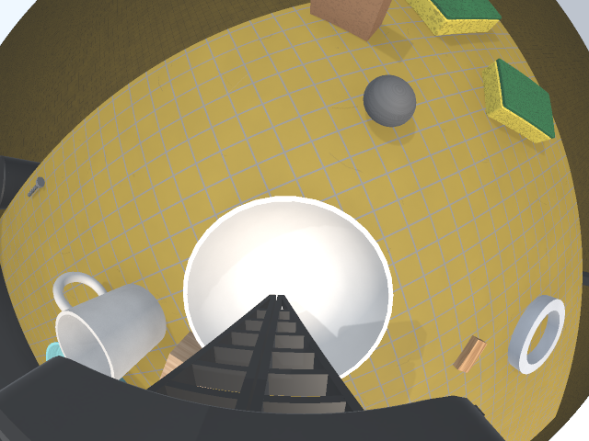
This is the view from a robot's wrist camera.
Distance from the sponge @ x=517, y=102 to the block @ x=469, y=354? 26.1 cm.
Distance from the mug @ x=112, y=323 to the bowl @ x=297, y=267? 15.1 cm.
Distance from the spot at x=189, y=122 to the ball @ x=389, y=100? 16.6 cm.
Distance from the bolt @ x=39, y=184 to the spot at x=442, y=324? 48.6 cm.
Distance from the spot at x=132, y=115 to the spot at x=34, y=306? 32.9 cm.
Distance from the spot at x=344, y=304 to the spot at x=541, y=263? 26.5 cm.
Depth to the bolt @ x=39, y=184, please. 18.7 cm.
